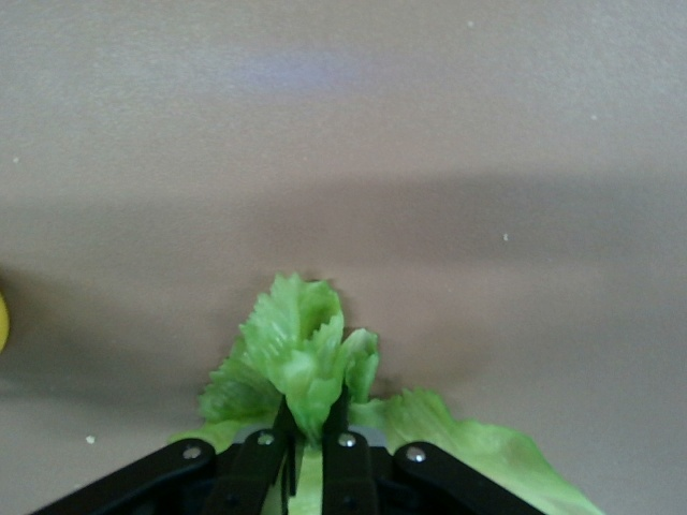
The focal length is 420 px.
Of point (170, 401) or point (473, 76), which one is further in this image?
point (170, 401)

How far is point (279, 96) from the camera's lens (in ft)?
0.426

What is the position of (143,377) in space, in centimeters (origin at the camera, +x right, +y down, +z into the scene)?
(-7.7, 4.5, 15.7)

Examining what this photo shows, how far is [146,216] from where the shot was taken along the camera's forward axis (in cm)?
14.1

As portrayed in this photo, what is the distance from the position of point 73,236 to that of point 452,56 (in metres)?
0.139

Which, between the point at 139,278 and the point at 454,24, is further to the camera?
the point at 139,278

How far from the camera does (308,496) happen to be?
0.135 m

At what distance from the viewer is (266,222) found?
5.54 inches

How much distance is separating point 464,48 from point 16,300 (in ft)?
0.578

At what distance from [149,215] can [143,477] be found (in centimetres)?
8.1

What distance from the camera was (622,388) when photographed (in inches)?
6.16

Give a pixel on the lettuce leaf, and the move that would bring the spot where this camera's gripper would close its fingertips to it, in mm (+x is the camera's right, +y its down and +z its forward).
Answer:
[306,358], offset (-2, -27, -25)

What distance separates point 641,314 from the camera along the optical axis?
0.486 feet

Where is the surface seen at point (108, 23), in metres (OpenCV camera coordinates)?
(-0.072, -0.072, 0.125)

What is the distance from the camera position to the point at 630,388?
0.156 m

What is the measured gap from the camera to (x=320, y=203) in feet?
0.455

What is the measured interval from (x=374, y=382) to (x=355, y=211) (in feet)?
0.214
